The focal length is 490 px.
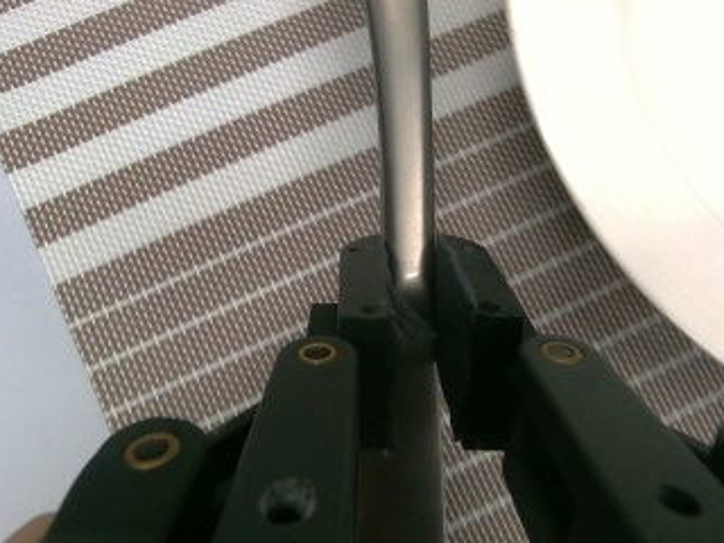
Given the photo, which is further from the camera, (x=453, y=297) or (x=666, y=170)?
(x=666, y=170)

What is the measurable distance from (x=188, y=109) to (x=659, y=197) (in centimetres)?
12.3

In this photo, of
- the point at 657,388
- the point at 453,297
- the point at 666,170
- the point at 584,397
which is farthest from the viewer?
the point at 657,388

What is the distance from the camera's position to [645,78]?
0.127m

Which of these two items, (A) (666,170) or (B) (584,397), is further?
(A) (666,170)

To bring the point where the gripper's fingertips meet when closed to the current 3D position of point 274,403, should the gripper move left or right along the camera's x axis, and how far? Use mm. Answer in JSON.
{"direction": "left", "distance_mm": 20}

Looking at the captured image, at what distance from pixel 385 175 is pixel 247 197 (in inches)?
2.04

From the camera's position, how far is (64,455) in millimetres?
129

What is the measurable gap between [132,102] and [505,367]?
124 mm

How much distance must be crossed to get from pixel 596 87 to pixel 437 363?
0.073 meters

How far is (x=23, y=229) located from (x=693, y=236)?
0.169 m

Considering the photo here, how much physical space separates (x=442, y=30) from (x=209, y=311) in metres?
0.104

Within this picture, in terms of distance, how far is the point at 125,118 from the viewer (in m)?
0.138

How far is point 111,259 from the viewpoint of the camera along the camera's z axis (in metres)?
0.134

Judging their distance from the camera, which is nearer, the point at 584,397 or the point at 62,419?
the point at 584,397

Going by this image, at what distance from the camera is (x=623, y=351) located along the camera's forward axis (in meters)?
0.134

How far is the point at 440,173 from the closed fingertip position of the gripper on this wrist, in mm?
42

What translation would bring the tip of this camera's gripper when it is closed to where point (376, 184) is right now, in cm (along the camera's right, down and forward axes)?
(-0.5, -2.6, 2.6)

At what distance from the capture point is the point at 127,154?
5.40 inches

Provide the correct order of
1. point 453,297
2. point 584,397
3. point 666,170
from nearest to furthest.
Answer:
point 584,397, point 453,297, point 666,170

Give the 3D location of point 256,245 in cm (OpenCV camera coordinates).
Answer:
(-2.9, -0.7, 13.5)

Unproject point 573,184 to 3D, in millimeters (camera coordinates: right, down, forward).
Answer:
(44, -18, 103)

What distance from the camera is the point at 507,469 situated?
8.0 cm

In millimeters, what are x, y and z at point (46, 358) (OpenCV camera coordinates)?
(-85, 24, 131)

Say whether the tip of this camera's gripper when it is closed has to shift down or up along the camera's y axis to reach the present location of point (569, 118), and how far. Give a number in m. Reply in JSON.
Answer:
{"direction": "up", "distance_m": 0.035}

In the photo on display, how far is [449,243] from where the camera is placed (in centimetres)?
9.7

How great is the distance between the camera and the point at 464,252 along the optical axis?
3.69 inches
